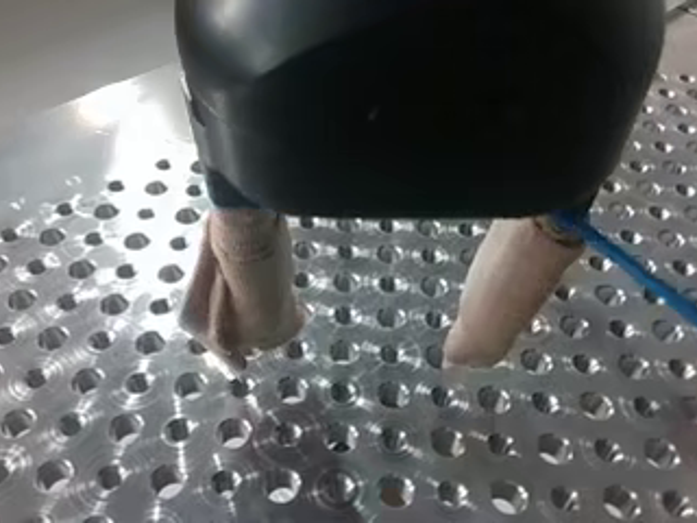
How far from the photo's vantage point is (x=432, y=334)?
20.1 centimetres

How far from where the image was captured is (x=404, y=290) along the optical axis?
21.3 cm

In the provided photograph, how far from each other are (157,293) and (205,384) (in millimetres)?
40

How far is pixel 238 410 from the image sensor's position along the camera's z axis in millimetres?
179

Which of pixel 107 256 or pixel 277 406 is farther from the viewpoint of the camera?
pixel 107 256

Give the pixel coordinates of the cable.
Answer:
(687, 308)

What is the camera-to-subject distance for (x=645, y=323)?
0.681 feet

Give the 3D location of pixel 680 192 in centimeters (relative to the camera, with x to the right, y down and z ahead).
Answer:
(12.9, -2.7, 25.9)

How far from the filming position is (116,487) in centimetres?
16.3

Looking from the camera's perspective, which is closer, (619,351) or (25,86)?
(619,351)

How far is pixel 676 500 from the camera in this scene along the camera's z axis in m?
0.166

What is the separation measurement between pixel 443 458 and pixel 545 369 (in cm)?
4.5

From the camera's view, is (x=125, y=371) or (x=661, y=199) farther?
(x=661, y=199)

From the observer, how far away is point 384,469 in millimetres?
168

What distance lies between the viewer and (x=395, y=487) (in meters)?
0.166

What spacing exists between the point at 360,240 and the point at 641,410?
0.102 metres

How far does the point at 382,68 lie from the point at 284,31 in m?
0.012

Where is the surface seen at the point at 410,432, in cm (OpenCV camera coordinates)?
(1.7, 4.6, 17.6)
